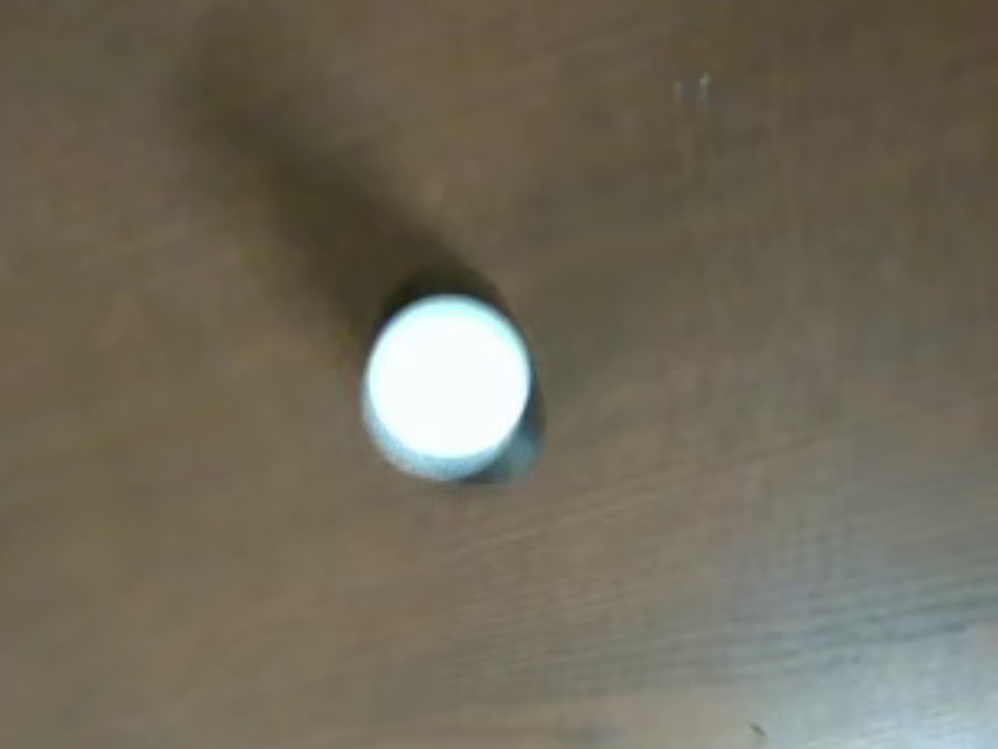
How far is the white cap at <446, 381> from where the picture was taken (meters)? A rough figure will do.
0.20 m or so.
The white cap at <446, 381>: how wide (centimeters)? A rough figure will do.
My estimate is 3 cm.
